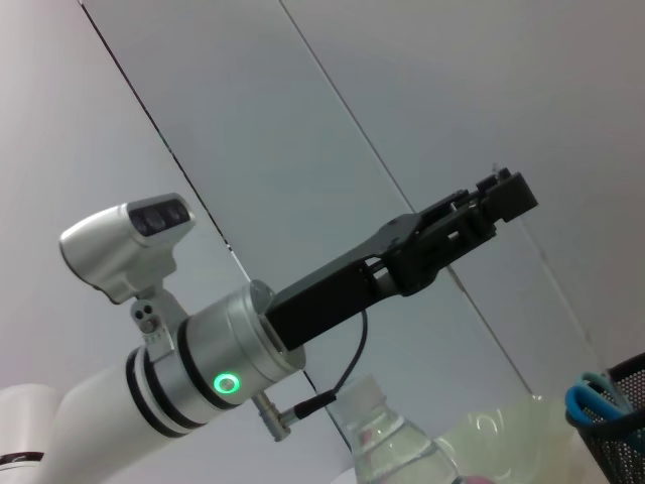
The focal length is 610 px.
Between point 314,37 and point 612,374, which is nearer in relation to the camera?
point 612,374

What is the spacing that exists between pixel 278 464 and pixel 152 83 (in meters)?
0.61

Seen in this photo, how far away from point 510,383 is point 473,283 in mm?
119

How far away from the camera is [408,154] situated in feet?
2.09

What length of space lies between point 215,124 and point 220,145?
31mm

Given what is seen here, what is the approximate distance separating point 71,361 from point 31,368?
0.155 ft

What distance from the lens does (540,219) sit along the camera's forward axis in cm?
55.6

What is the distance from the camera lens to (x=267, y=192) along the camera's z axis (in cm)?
85.1

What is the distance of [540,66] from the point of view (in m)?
0.50

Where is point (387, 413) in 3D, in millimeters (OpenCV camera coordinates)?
(36, 105, 377)

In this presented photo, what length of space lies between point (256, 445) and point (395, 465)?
1.882ft

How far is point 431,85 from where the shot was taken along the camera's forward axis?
0.58 meters

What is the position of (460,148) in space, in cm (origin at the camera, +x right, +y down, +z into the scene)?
(12.6, -9.1, 58.7)

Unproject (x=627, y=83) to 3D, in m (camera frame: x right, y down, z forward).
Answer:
(0.223, -0.120, 0.461)

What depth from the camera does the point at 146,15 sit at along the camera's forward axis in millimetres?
897

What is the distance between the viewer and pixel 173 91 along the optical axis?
923 mm

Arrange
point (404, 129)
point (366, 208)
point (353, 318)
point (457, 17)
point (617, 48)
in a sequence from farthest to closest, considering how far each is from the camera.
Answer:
1. point (353, 318)
2. point (366, 208)
3. point (404, 129)
4. point (457, 17)
5. point (617, 48)

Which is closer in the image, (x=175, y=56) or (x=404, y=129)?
(x=404, y=129)

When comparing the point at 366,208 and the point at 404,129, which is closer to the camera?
the point at 404,129

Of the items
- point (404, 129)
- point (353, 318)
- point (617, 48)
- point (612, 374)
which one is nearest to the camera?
point (612, 374)

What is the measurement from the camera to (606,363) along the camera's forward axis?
1.863ft

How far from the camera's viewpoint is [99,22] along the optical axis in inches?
39.55

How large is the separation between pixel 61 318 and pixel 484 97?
61.8 centimetres
